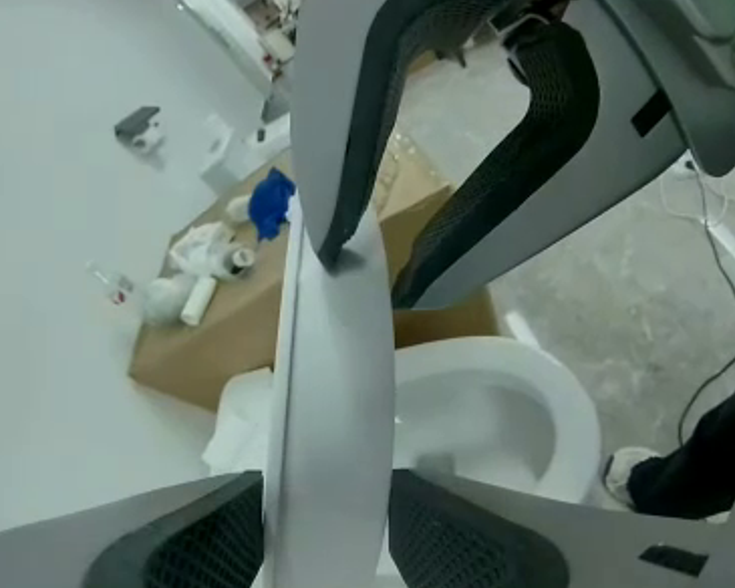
| closest to lens, the spot at pixel x=299, y=121 or the bowl at x=498, y=411 | the spot at pixel x=299, y=121 |
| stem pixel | no stem visible |
| depth reading for the lid at x=333, y=393 | 8.8 cm |
